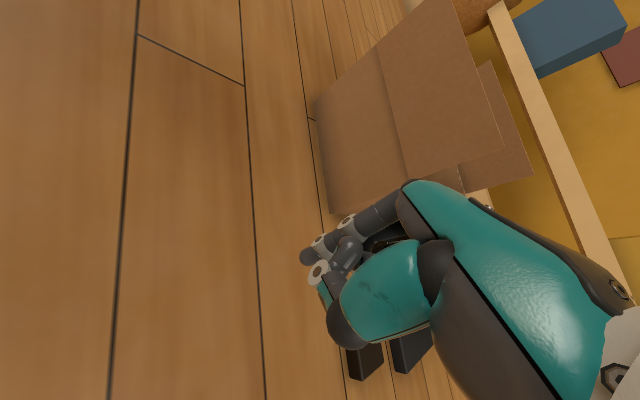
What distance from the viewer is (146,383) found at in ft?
0.422

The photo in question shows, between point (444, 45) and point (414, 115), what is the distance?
5.7 cm

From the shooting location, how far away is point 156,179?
0.159 meters

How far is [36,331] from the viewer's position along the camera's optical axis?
107mm

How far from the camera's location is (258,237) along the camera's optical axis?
204mm

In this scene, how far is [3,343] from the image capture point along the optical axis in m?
0.100

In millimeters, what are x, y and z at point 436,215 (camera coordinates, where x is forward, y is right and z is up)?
(62, 31, -4)

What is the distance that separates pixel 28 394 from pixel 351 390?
235 millimetres

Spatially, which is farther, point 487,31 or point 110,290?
point 487,31

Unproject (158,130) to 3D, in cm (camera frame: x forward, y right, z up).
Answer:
(16.8, -11.7, 5.0)

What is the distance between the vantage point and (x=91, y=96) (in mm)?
145

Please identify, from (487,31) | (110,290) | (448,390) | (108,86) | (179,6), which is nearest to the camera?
(110,290)

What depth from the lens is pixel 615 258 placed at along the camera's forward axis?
2.011ft

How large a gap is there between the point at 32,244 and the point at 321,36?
1.441 ft

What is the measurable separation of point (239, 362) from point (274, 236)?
0.321 ft

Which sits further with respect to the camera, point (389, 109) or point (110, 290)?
point (389, 109)

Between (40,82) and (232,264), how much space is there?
15.5cm

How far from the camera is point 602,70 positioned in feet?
3.346

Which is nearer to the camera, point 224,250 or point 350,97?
point 224,250

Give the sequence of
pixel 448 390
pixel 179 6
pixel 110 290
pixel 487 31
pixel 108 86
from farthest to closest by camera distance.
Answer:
pixel 487 31 > pixel 448 390 > pixel 179 6 > pixel 108 86 > pixel 110 290

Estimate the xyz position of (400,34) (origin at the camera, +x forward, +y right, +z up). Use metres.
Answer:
(0.221, 0.077, 0.158)

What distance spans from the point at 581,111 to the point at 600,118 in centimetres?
7.2

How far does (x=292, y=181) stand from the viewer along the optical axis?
0.831ft
